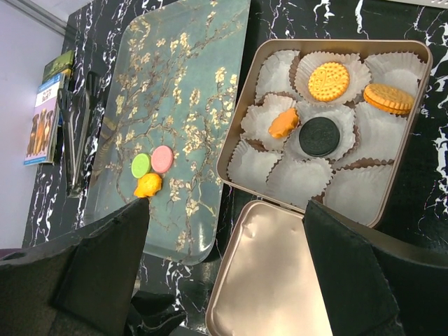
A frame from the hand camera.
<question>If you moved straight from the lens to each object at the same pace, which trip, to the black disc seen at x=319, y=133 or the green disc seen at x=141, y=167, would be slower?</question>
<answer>the green disc</answer>
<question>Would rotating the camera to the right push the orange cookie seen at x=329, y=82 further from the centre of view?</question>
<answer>no</answer>
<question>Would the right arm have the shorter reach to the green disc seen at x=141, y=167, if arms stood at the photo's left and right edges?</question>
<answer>no</answer>
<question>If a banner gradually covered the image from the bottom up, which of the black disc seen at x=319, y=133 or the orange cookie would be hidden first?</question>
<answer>the black disc</answer>
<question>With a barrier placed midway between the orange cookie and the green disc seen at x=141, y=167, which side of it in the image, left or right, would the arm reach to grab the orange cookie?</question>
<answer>right</answer>
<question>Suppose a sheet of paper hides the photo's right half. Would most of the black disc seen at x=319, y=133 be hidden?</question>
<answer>yes</answer>
